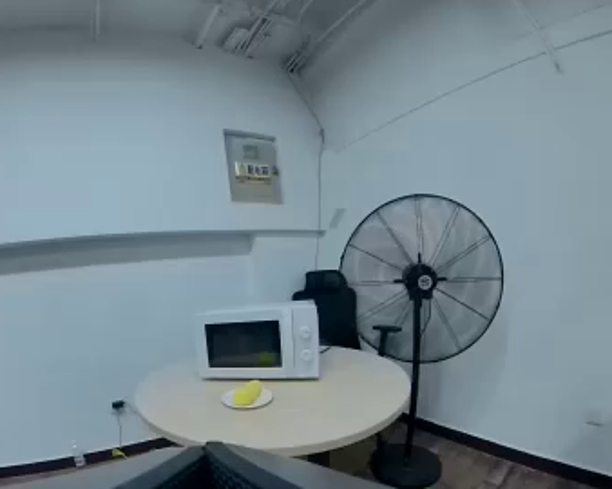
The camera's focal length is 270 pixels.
**what's the real distance the spot at pixel <49, 430> to the spot at pixel <192, 375>
A) 116 centimetres B) 192 centimetres**
A

**The spot at pixel <134, 138> — depth?
A) 151 centimetres B) 316 centimetres**
A

**How much distance separates the camera from the spot at pixel <67, 178>?
A) 120 centimetres B) 261 centimetres C) 568 centimetres**
A

